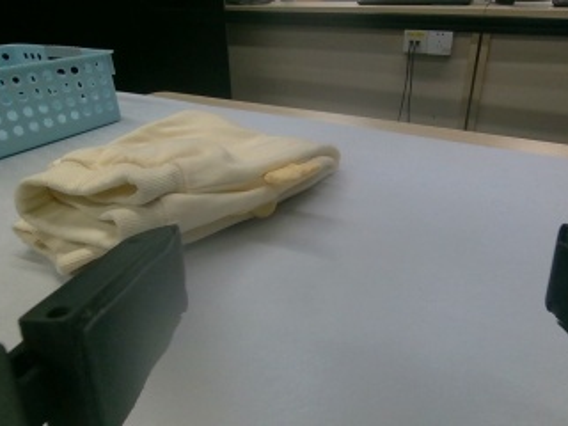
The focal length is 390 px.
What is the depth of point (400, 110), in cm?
151.0
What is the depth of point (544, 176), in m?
0.334
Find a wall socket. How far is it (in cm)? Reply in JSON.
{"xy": [432, 41], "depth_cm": 135.2}
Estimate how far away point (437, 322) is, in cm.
19.4
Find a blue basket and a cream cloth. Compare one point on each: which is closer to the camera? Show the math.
Blue basket: at (34, 91), depth ≈ 39.4 cm
Cream cloth: at (194, 173), depth ≈ 23.0 cm
Depths: 23.0 < 39.4
Answer: cream cloth
